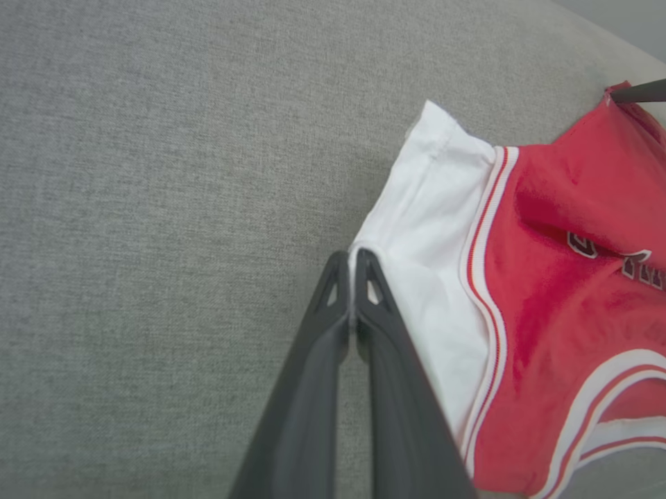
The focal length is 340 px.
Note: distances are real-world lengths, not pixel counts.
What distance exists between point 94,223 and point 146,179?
0.086 ft

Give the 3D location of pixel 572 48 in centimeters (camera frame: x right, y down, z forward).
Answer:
(23.3, -19.5, 30.8)

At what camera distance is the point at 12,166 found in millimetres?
126

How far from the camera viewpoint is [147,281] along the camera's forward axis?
134 mm

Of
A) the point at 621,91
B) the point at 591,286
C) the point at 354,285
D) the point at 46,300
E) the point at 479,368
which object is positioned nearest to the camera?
the point at 354,285

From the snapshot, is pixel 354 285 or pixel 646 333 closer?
pixel 354 285

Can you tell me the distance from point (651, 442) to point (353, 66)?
1.015 feet

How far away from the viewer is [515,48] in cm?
26.4

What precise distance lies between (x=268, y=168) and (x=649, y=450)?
0.985ft

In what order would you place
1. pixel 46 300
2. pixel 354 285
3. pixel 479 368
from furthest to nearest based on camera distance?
pixel 479 368 > pixel 46 300 > pixel 354 285

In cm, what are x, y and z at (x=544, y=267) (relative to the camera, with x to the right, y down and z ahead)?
(12.7, 1.1, 19.8)

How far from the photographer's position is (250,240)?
150 millimetres

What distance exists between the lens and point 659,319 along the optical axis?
219 mm

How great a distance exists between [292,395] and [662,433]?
0.292 meters

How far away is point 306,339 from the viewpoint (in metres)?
0.073

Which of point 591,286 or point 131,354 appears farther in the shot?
point 591,286

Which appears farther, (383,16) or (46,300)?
(383,16)

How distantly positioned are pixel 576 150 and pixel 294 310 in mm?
246

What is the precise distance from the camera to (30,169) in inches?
5.04

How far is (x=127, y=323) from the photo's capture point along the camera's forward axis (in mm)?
129

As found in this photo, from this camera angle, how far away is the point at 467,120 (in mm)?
213

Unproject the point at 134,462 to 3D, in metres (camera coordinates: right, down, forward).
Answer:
(-0.072, 0.078, 0.124)

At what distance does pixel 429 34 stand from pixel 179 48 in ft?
0.546
